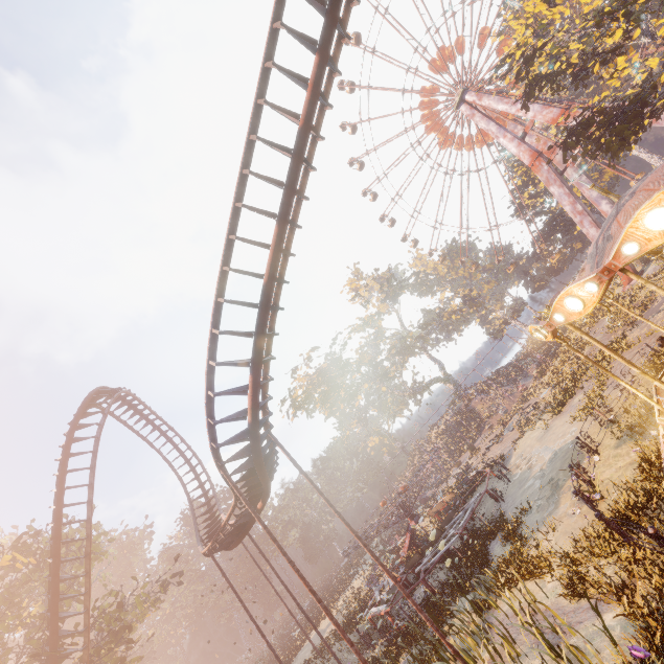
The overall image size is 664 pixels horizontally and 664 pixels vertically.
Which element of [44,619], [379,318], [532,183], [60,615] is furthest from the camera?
[379,318]

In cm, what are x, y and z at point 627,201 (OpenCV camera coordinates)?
(702, -309, 797)

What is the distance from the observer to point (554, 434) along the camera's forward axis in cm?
1954

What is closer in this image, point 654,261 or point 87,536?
point 87,536

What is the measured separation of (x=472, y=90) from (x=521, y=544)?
153 ft

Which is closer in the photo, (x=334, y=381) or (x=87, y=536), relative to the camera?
(x=87, y=536)

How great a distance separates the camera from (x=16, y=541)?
20146 millimetres

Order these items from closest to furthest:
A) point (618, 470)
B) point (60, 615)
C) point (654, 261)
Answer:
point (618, 470) → point (60, 615) → point (654, 261)

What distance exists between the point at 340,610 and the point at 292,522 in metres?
41.0

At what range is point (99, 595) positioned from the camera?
56.3m

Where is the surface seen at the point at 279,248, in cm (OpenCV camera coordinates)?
(-155, -246, 987)

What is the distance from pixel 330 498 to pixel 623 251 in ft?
273

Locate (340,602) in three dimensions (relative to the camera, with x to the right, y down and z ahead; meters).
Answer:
(0.79, 26.06, 32.09)

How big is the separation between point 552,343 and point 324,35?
52613 millimetres

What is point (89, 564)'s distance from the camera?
18018mm

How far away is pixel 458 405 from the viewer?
52823 millimetres

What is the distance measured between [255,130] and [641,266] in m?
43.8

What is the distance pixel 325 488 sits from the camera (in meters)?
77.6

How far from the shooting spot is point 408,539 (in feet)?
79.2

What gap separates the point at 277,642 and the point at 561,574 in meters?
51.9

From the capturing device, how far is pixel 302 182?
1086 cm

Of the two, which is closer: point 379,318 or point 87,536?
point 87,536

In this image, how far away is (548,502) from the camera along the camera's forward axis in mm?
13945
